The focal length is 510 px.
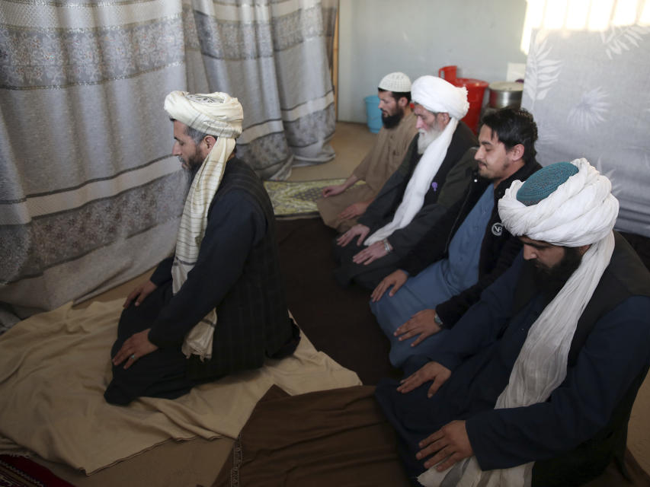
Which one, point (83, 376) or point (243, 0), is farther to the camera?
point (243, 0)

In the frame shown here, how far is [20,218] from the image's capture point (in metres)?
2.26

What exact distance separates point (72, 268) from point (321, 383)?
57.9 inches

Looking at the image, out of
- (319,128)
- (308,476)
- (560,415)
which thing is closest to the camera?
(560,415)

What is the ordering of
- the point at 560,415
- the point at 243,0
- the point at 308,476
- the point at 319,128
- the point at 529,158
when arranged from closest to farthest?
1. the point at 560,415
2. the point at 308,476
3. the point at 529,158
4. the point at 243,0
5. the point at 319,128

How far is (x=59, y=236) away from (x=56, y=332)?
1.63 ft

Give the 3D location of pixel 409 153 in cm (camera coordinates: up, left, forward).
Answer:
(54, -50, 304)

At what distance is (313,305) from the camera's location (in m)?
2.69

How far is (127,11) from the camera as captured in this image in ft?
8.64

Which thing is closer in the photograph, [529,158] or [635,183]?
[529,158]

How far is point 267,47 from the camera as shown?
3.94 m

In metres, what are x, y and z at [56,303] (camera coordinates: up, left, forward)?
(-0.30, 1.34, 2.54)

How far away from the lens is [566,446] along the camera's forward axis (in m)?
1.34

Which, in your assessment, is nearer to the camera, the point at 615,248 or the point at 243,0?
the point at 615,248

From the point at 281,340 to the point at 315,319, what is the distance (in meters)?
0.50

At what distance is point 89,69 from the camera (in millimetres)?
2509

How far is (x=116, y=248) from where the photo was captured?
2841 mm

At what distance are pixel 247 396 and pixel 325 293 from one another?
0.90 m

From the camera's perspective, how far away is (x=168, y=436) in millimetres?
1874

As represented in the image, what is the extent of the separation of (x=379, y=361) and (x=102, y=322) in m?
1.30

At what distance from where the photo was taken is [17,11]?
2173 millimetres

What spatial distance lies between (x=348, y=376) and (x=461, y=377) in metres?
0.56

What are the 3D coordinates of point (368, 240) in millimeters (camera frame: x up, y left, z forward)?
(15, -246, 2899)
